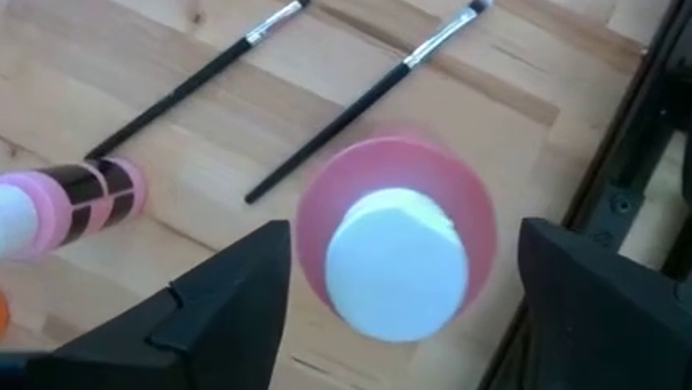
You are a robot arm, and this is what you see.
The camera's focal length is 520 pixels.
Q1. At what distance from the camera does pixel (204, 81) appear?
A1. 25.9 centimeters.

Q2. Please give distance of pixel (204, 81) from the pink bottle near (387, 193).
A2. 17.7 centimeters.

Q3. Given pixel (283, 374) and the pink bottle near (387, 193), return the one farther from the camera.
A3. Pixel (283, 374).

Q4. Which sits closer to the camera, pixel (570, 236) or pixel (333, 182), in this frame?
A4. Pixel (570, 236).

